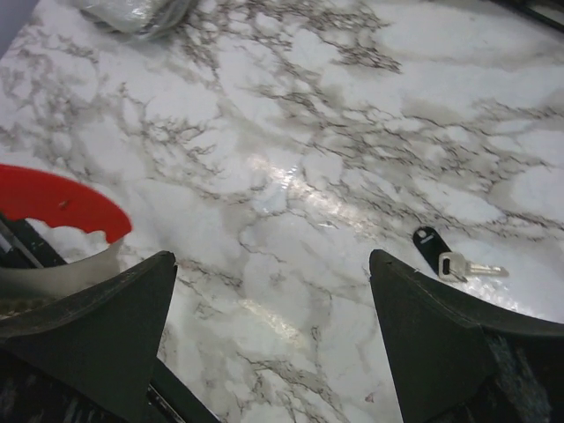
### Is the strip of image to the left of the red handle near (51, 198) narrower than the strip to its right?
yes

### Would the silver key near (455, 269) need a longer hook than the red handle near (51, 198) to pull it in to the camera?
yes

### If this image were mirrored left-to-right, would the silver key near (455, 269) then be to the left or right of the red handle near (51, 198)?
left

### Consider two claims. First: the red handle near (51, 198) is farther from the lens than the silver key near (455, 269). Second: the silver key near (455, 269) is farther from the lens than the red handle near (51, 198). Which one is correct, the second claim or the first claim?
the second claim

